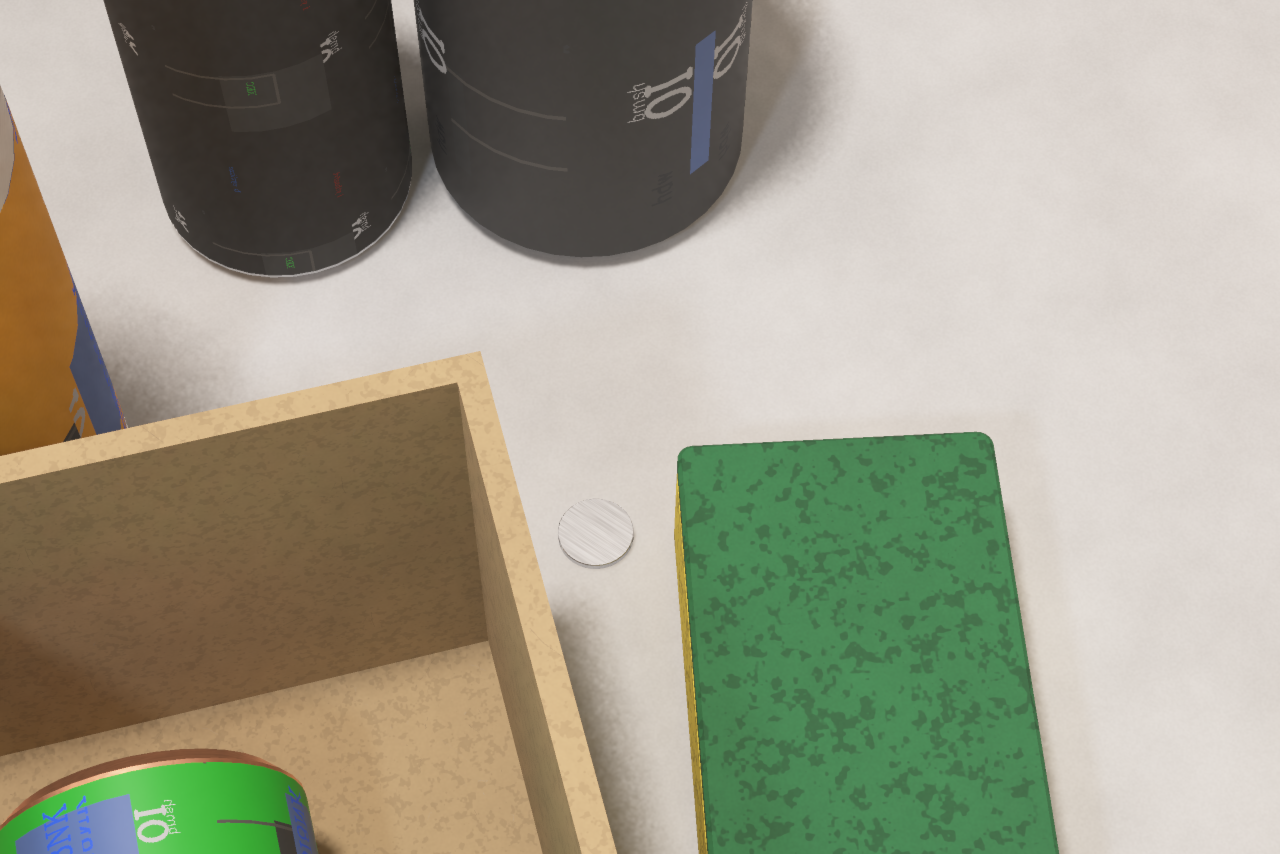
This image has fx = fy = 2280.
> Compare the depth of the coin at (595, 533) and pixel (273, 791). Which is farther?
the coin at (595, 533)
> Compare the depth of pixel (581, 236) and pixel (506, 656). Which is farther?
pixel (581, 236)
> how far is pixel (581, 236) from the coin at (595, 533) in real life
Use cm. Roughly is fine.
8 centimetres
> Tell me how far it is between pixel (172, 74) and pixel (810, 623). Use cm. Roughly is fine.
19 centimetres
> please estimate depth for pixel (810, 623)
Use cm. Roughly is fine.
50 centimetres
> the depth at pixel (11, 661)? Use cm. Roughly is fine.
48 centimetres
